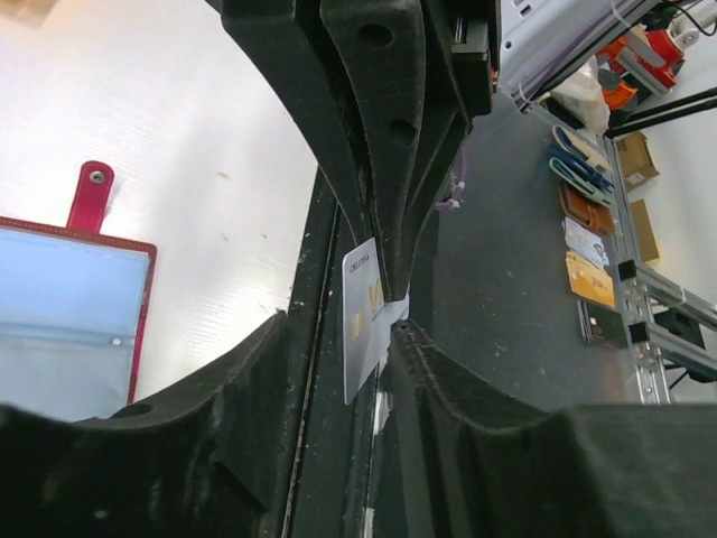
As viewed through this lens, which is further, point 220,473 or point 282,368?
point 282,368

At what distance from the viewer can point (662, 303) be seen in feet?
2.322

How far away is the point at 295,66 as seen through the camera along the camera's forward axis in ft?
0.377

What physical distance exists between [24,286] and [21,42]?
0.210 m

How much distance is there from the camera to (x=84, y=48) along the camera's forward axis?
37.2cm

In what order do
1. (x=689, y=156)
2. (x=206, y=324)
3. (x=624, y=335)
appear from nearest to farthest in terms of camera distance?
(x=206, y=324) → (x=624, y=335) → (x=689, y=156)

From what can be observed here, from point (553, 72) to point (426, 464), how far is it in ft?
2.600

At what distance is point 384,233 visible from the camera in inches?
6.29

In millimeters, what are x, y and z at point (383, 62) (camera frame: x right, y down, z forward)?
(6, -52, 108)

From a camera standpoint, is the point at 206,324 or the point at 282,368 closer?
the point at 282,368

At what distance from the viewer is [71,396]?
0.890 feet

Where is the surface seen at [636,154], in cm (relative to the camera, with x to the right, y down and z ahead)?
(154.0, -67.2, 242.6)

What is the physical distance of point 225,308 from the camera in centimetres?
35.5

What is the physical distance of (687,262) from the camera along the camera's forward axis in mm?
2088

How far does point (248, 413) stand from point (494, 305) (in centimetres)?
47.9

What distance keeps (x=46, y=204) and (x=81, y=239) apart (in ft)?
0.116

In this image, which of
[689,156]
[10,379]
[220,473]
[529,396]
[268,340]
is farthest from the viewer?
[689,156]

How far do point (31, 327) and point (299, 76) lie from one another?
262 mm

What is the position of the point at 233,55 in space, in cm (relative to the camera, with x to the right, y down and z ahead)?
(-13.4, -22.9, 45.6)

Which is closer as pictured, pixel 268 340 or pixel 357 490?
pixel 268 340

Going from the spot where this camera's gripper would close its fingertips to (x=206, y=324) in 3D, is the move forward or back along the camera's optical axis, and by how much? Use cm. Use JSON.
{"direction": "forward", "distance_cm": 19.3}

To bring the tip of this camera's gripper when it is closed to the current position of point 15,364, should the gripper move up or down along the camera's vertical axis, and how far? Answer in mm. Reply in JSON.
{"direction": "down", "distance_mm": 36}

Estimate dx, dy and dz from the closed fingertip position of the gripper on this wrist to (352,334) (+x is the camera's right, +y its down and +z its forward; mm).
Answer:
(3, 2, 0)

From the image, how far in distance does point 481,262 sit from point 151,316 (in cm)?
37.7

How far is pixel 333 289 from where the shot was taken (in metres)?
0.419

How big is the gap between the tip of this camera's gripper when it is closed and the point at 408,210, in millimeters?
52

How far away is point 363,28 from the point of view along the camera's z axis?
0.100 metres
